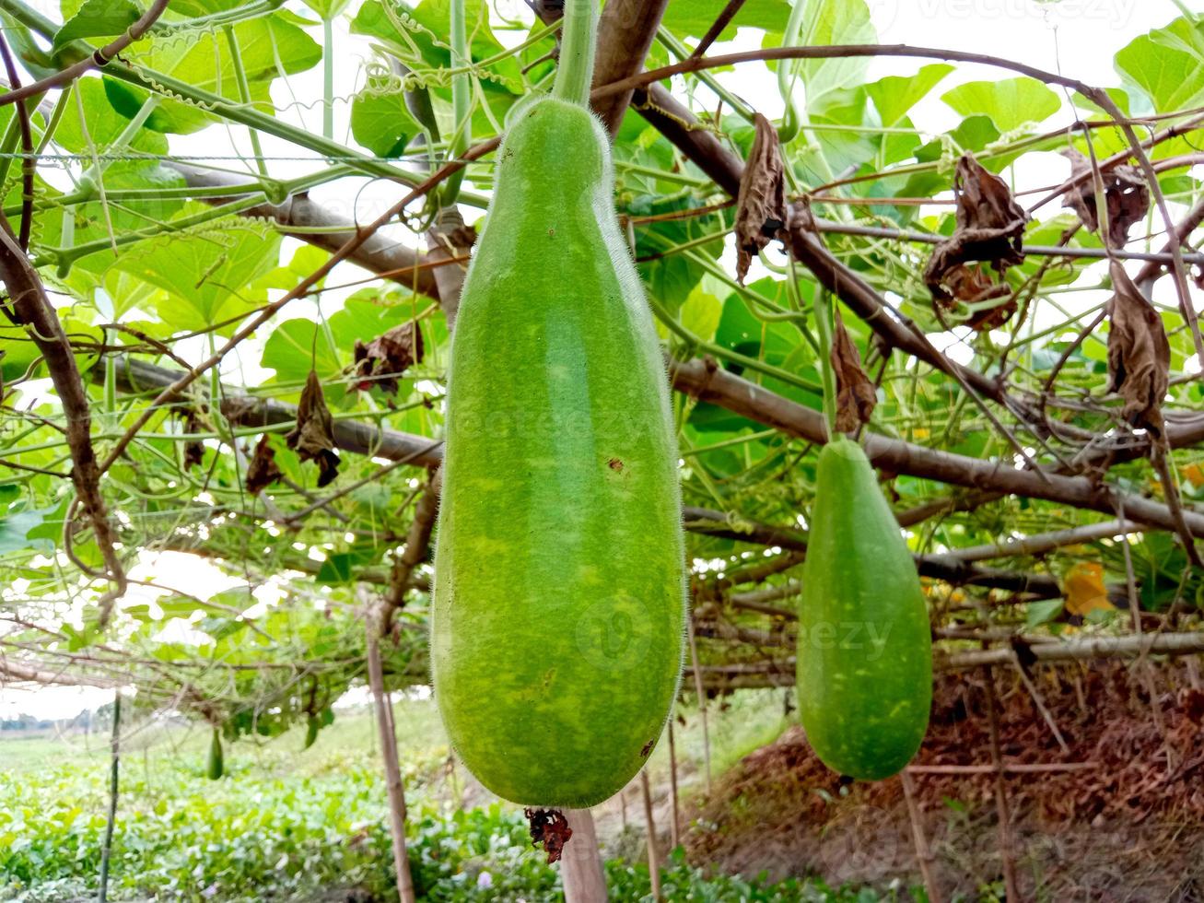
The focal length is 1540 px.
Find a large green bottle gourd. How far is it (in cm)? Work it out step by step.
Location: (859, 625)
Endpoints: (843, 437), (871, 779)
Size in the image = √((871 - 843)² + (779 - 437)²) = 343 px
Physical size ≈ 26.1 cm
Distance = focal length × physical size / size in the image = 1540 × 26.1 / 343 = 117.2 cm
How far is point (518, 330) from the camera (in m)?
0.800
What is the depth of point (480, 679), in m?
0.775
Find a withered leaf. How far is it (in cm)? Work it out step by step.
Location: (1137, 353)
Endpoints: (1117, 262), (1155, 435)
Size in the image = √((1155 - 1117)² + (435 - 262)²) = 177 px
Physical size ≈ 11.9 cm
Distance = focal length × physical size / size in the image = 1540 × 11.9 / 177 = 103.5 cm
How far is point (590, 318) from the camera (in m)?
0.804
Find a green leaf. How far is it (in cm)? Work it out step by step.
Location: (216, 67)
Endpoints: (110, 101), (314, 41)
Size in the image = √((314 - 110)² + (101 - 41)²) = 213 px
Physical size ≈ 15.9 cm
Distance = focal length × physical size / size in the image = 1540 × 15.9 / 213 = 115.0 cm
